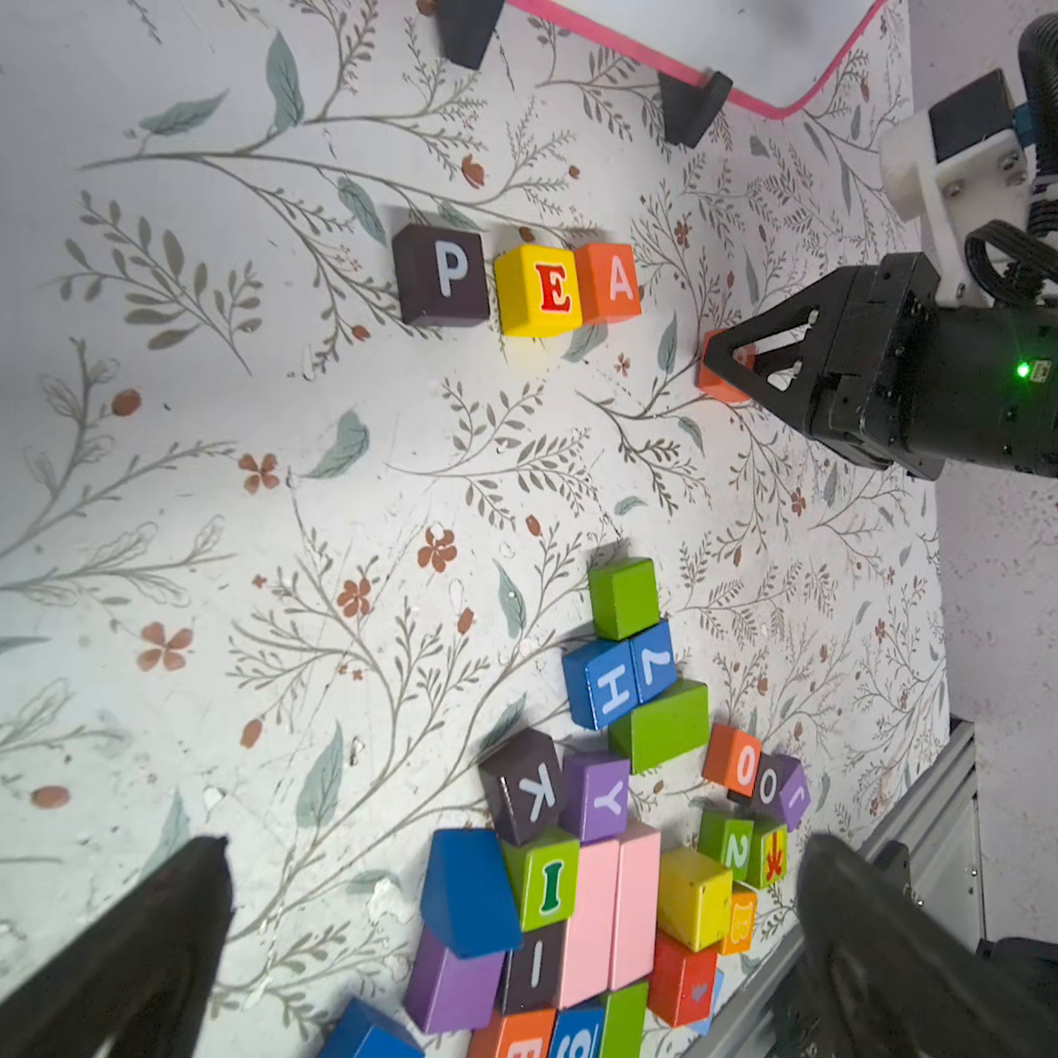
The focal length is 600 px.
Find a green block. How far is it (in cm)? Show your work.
Pixel: (621, 583)
Edge pixels: (619, 563), (629, 635)
Apparent size = √((629 - 619)² + (635 - 563)²) = 73 px
Physical size ≈ 3.2 cm
Distance from the camera = focal length × physical size / apparent size = 600 × 3.2 / 73 = 26.3 cm
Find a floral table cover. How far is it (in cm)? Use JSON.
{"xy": [158, 539], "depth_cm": 17.3}
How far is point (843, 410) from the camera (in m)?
0.25
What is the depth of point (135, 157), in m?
0.17
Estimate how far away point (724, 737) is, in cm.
33.2
